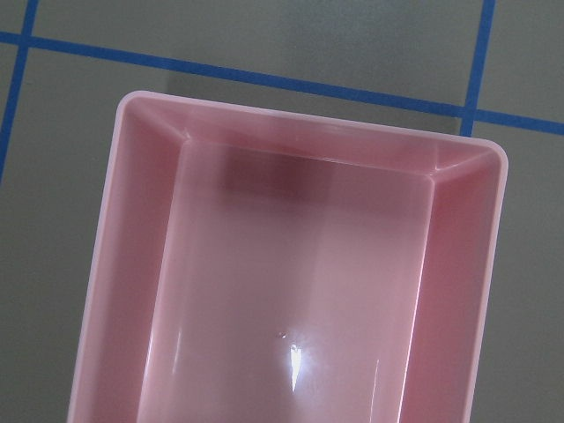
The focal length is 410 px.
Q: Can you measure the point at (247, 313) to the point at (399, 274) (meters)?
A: The real-world distance between the point at (247, 313) and the point at (399, 274) is approximately 0.13 m.
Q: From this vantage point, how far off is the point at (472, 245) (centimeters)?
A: Along the camera's viewing axis, the point at (472, 245) is 27 cm out.
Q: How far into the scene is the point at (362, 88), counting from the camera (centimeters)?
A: From the viewpoint of this photo, the point at (362, 88) is 35 cm away.
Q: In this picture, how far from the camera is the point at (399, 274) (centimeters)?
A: Measured from the camera, the point at (399, 274) is 35 cm away.
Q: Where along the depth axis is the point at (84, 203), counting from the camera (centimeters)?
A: The point at (84, 203) sits 36 cm from the camera.
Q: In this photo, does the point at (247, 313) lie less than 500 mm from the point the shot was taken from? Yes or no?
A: yes
